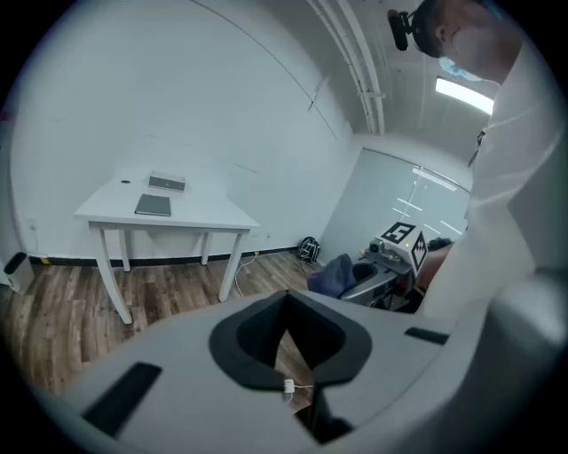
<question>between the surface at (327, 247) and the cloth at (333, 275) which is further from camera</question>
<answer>surface at (327, 247)</answer>
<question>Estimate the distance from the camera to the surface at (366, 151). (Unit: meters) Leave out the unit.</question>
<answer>2.07</answer>
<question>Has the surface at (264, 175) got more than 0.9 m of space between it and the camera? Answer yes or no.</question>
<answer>Yes</answer>
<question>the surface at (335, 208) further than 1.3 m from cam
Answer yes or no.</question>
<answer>Yes</answer>
